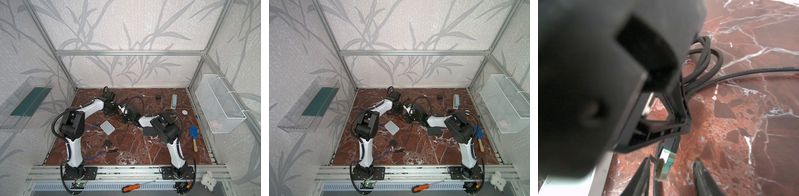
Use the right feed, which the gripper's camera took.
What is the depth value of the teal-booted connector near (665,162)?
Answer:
Roughly 9.1 cm
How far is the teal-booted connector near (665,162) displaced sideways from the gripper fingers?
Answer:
Left by 0.3 cm
